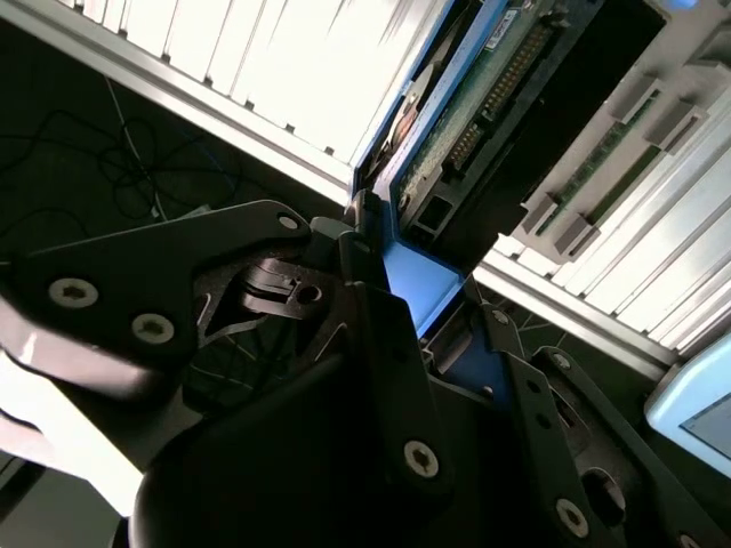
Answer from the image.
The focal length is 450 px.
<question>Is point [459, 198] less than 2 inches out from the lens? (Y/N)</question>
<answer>N</answer>
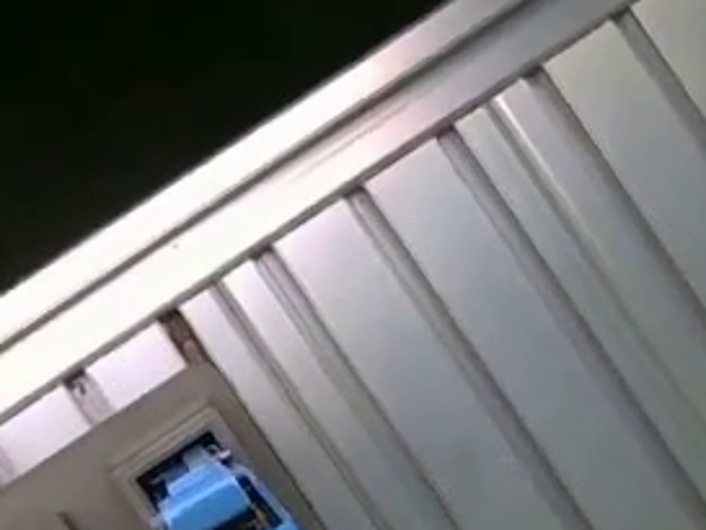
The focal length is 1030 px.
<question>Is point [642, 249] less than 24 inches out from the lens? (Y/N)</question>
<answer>Y</answer>
